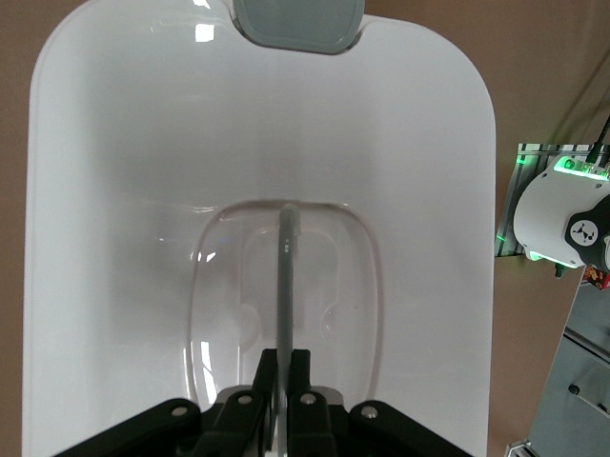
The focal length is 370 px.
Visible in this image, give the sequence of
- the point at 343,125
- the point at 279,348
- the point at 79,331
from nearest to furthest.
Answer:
the point at 279,348 < the point at 79,331 < the point at 343,125

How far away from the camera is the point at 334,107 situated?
0.20 m

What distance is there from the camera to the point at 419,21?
434 mm

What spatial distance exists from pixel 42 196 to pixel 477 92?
23.2 centimetres

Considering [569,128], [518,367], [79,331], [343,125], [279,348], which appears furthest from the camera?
[518,367]

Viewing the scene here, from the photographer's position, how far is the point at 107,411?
7.23 inches

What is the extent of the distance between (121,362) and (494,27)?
0.56 meters

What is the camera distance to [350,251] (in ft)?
0.73

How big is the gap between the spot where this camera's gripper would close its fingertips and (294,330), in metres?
0.05

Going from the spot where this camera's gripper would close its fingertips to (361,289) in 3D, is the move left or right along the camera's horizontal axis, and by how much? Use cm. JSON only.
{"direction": "right", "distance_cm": 4.3}

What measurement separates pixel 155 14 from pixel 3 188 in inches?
11.05

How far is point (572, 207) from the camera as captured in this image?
53.4cm

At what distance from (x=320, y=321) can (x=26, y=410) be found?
0.482 feet

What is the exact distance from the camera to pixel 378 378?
0.22 metres

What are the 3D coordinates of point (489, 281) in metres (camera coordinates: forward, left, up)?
(0.223, -0.110, -0.030)

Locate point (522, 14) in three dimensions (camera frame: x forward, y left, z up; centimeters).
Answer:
(48.6, -28.5, 29.0)

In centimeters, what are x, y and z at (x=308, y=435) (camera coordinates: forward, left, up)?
(9.2, 0.0, -5.1)

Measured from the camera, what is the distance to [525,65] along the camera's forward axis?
51.6cm

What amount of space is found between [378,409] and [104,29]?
19.5 centimetres

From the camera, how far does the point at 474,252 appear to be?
222 millimetres

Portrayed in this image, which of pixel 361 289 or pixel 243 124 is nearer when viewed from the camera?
pixel 243 124

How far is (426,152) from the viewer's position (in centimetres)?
21.4

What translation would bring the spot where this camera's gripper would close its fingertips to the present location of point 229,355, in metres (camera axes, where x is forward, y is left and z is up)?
(0.042, 0.034, -0.007)

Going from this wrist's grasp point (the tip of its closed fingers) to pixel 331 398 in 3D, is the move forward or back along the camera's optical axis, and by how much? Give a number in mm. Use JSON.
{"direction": "back", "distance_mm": 35}

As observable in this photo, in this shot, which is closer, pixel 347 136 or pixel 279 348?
pixel 279 348

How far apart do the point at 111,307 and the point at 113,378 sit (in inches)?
1.43
